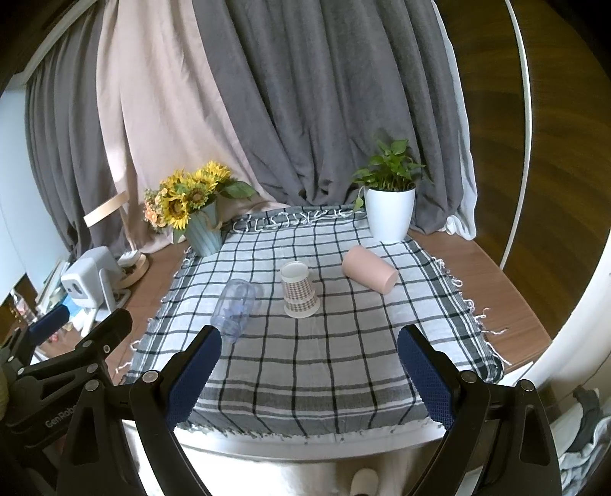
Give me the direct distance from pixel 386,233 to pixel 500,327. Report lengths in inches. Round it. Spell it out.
fifteen inches
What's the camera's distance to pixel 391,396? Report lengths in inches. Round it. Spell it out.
eleven inches
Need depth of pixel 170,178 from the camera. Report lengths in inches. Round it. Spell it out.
twenty-one inches
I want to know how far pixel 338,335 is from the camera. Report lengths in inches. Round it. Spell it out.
sixteen inches
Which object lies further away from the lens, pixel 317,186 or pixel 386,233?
pixel 317,186
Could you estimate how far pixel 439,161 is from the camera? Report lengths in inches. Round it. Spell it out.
twenty inches
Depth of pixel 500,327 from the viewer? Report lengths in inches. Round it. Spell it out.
thirteen inches
